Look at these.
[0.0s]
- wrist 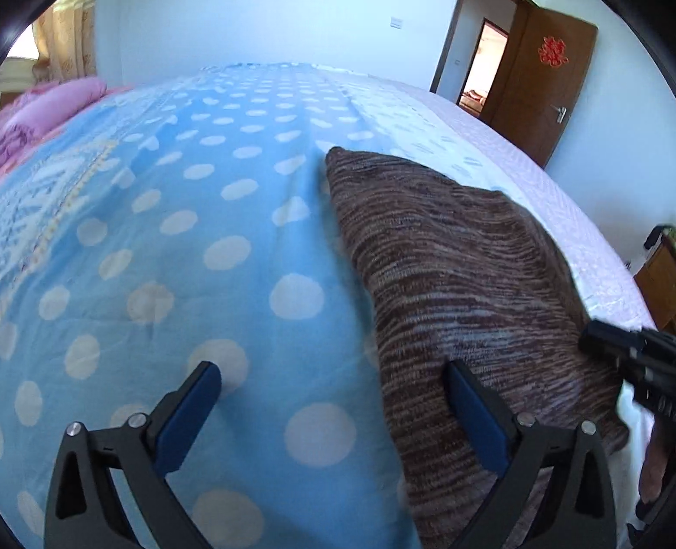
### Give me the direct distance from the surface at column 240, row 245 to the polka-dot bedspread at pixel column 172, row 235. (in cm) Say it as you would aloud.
Five centimetres.

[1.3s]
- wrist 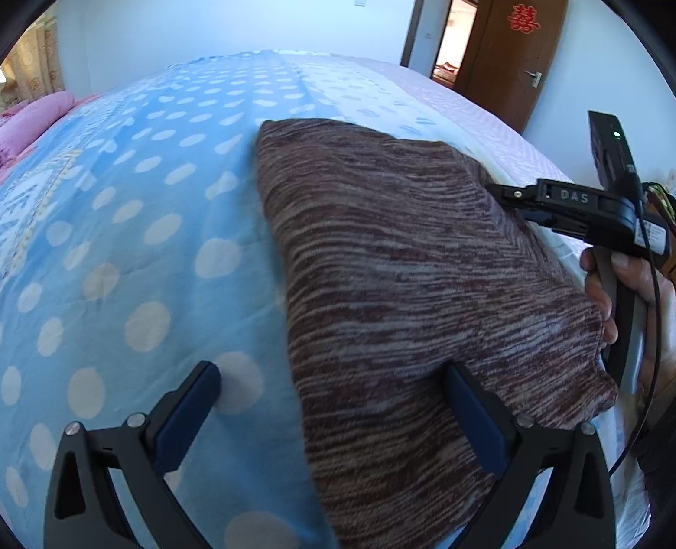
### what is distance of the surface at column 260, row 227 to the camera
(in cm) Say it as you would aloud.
Sixteen centimetres.

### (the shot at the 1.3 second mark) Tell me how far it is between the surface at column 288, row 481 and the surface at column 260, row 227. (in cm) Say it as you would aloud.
Fourteen centimetres.

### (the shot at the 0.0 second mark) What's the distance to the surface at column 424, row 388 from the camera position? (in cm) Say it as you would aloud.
Nine centimetres.

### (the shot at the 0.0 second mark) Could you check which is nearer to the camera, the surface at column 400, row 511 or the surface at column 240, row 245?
The surface at column 400, row 511.

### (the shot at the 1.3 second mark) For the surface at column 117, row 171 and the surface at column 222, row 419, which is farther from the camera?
The surface at column 117, row 171.

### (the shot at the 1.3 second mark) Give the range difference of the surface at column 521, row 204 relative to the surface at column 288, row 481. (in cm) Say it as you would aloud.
Nine centimetres.

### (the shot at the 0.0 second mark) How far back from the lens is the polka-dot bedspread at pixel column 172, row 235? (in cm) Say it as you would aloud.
Sixteen centimetres.

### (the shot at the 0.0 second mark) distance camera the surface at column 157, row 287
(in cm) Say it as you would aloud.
Thirteen centimetres.

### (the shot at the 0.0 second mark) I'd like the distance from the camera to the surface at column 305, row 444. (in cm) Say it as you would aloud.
Nine centimetres.

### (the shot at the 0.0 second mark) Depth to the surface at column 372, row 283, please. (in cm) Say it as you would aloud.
Thirteen centimetres.

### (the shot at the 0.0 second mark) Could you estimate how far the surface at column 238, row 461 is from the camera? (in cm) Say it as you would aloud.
Eight centimetres.

